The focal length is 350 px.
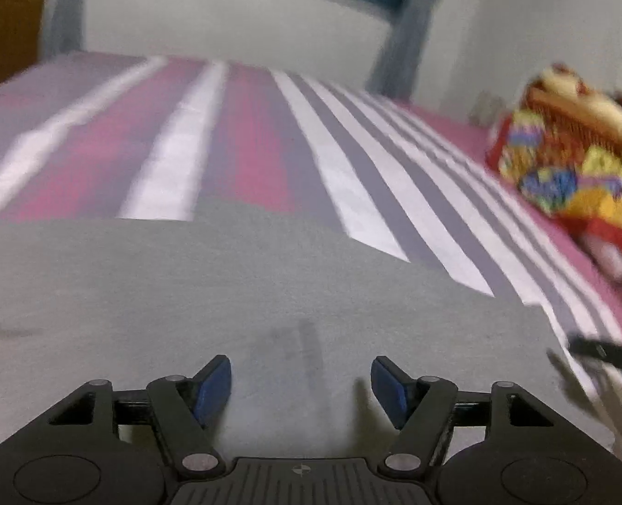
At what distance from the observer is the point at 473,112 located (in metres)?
1.611

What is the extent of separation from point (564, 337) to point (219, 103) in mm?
637

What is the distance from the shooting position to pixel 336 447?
15.5 cm

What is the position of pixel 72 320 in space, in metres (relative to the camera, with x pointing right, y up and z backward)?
(-0.131, -0.035, -0.154)

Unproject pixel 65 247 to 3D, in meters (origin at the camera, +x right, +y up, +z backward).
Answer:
(-0.164, 0.007, -0.190)

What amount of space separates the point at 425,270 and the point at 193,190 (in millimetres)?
232

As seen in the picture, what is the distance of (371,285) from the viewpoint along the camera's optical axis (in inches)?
10.52

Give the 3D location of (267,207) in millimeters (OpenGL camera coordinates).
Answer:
(-40, 43, -323)

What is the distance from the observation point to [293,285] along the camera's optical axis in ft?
0.782

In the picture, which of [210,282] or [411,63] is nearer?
[210,282]

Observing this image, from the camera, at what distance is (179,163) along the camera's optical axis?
0.352 meters

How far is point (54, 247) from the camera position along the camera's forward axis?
0.187 m

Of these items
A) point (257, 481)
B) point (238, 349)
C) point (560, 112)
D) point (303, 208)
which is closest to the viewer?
point (257, 481)

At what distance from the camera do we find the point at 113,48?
136.2 cm

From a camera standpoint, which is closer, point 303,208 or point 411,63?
point 303,208

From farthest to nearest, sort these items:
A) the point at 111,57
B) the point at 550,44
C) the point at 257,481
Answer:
the point at 550,44 > the point at 111,57 > the point at 257,481

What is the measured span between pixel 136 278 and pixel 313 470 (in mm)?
175

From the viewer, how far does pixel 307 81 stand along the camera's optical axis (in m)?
1.018

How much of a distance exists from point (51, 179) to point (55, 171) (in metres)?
0.018

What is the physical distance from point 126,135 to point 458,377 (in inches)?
17.58

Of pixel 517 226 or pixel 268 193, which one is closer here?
pixel 268 193

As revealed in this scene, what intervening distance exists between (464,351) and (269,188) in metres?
0.244

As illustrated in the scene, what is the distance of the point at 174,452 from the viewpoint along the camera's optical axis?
2.35 inches
